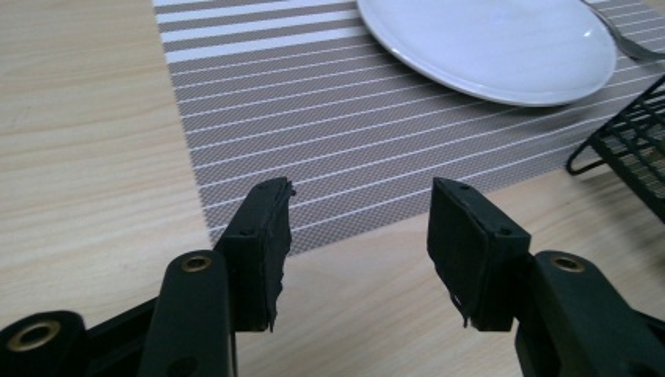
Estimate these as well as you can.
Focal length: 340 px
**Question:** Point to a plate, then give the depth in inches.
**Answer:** 486,47, 10 inches

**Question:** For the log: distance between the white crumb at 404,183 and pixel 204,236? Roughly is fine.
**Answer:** This photo doesn't show any white crumb.

